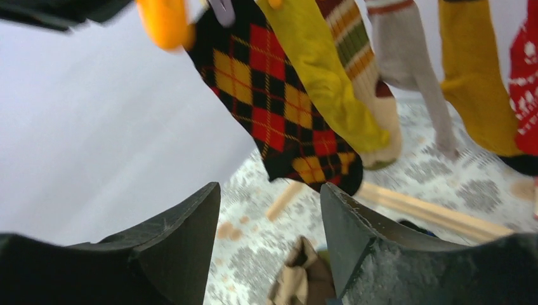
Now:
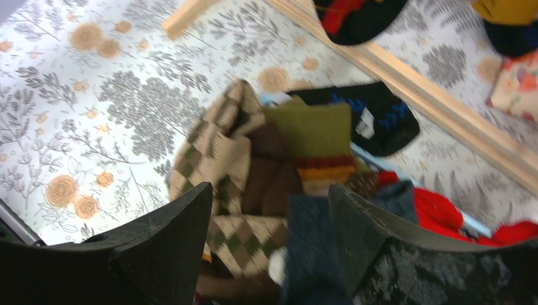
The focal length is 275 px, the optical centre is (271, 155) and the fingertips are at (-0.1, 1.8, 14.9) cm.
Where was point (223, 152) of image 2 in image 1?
[288, 278]
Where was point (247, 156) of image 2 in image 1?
[304, 280]
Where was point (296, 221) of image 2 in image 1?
out of view
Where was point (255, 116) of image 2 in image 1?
[310, 256]
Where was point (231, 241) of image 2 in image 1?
out of view
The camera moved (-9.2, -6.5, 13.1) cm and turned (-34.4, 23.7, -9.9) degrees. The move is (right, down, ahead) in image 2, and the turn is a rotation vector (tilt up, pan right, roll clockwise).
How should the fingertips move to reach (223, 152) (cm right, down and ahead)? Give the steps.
Match in image 1: (288, 278)
Lens distortion: small
Without the rotation = (288, 278) rotated by (34.4, -23.7, 9.9) degrees = (163, 96)
Shift in x = 163 − 223 = -60 px
Pixels from centre = 163 − 271 = -108 px
Depth = (focal length × move right − pixels from centre × move ahead) / shift = (275 × (-9.2) − (-108) × 13.1) / (-60) = (-2530 − (-1414.8)) / (-60) = -1115.2 / (-60) = 18.6 cm
Right of the camera = (x − centre x) × depth / focal length = (223 − 271) × 18.6 / 275 = -3.2 cm
Down from the camera = (y − centre y) × depth / focal length = (152 − 155) × 18.6 / 275 = -0.2 cm
From the fingertips = (right, down, depth) − fingertips = (-3.2, -0.2, 18.6) − (-0.1, 1.8, 14.9) = (-3.1, -2.0, 3.7) cm
Is that point where the fingertips would close? no
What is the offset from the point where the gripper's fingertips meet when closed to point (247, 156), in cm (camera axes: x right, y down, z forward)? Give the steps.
Match in image 1: (304, 280)
Lens distortion: small
Without the rotation = (304, 280) rotated by (34.4, -23.7, 9.9) degrees = (179, 100)
Shift in x = 179 − 247 = -68 px
Pixels from centre = 179 − 271 = -92 px
Depth = (focal length × move right − pixels from centre × move ahead) / shift = (275 × (-9.2) − (-92) × 13.1) / (-68) = (-2530 − (-1205.2)) / (-68) = -1324.8 / (-68) = 19.5 cm
Right of the camera = (x − centre x) × depth / focal length = (247 − 271) × 19.5 / 275 = -1.7 cm
Down from the camera = (y − centre y) × depth / focal length = (156 − 155) × 19.5 / 275 = 0.1 cm
From the fingertips = (right, down, depth) − fingertips = (-1.7, 0.1, 19.5) − (-0.1, 1.8, 14.9) = (-1.6, -1.7, 4.6) cm
Is that point where the fingertips would close? no
